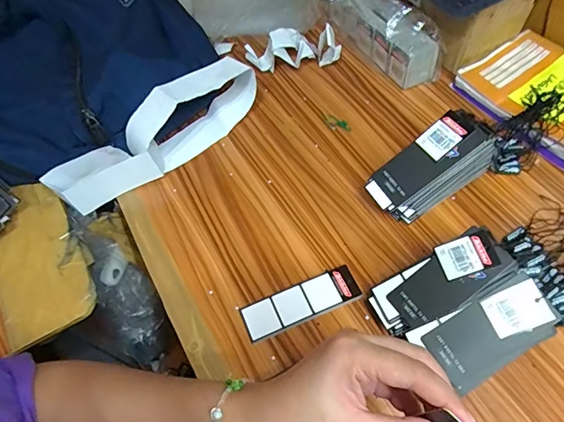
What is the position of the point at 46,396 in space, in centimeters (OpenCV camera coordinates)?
(-17.3, 13.7, 30.1)

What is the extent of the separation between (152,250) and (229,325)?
0.415 ft

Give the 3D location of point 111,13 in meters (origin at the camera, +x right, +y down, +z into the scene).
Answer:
(-0.240, -0.276, 0.604)

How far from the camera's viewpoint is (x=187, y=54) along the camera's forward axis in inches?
23.70

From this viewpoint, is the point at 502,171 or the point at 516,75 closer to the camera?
the point at 502,171

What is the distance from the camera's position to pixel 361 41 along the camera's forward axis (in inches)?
24.55

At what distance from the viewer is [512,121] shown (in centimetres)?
51.6

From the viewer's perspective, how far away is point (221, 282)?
43.7 cm

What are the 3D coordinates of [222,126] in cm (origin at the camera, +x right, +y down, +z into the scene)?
(-7.9, -11.3, 56.3)

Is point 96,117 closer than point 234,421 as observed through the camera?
No

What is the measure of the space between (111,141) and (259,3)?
30.7 cm

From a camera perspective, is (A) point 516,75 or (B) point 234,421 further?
(A) point 516,75

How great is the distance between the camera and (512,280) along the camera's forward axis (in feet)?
1.175

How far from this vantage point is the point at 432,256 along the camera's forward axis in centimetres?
39.1

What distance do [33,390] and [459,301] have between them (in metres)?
0.352

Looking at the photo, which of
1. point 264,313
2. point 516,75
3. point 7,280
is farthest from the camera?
point 516,75

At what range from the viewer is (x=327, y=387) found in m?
0.224

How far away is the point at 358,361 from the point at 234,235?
27.3 centimetres

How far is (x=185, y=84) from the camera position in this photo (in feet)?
1.725

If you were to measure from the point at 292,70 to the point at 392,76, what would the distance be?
144 mm

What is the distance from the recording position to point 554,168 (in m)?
0.489

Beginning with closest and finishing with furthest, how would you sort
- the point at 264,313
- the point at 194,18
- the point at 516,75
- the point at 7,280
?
the point at 264,313 → the point at 7,280 → the point at 516,75 → the point at 194,18

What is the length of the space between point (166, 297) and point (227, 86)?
12.14 inches
